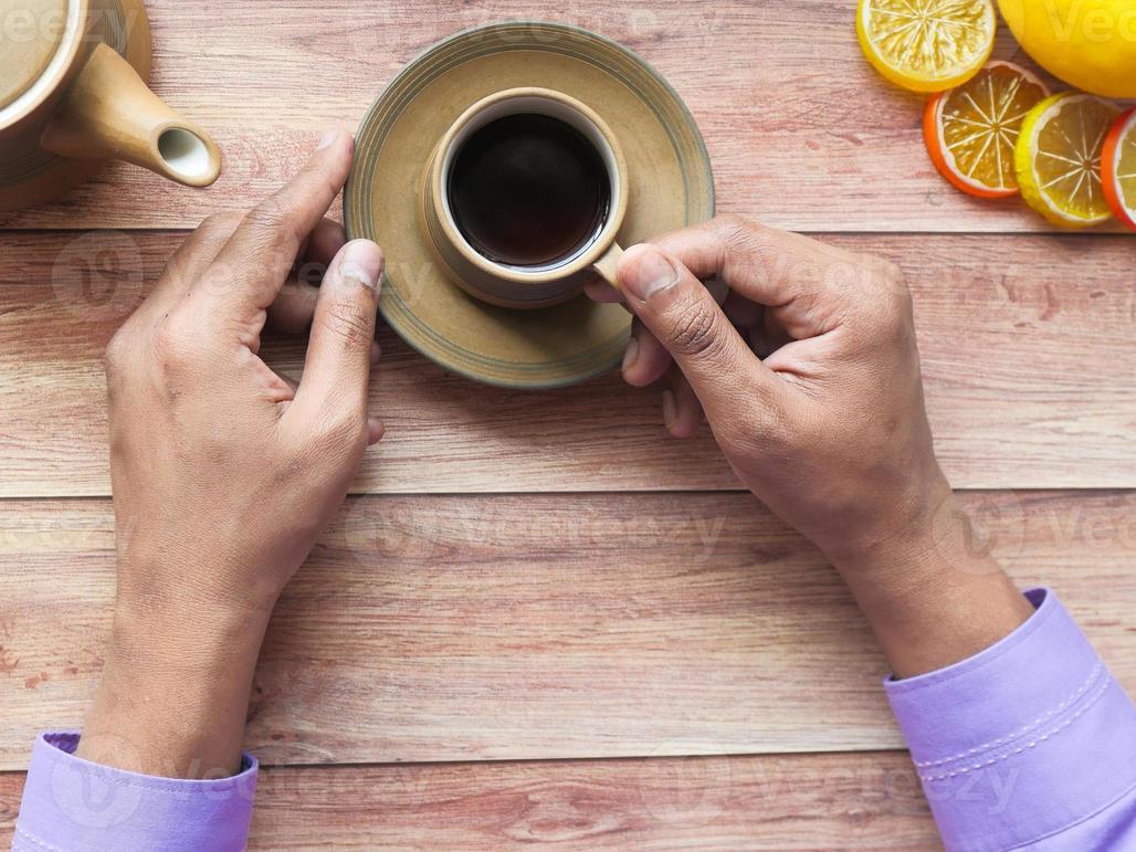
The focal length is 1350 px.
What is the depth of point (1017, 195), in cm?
51.8
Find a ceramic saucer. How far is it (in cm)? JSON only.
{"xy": [406, 160], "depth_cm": 46.9}
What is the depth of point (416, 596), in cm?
50.0
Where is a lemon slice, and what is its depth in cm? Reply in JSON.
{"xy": [1064, 159], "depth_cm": 51.1}
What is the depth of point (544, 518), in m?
0.503
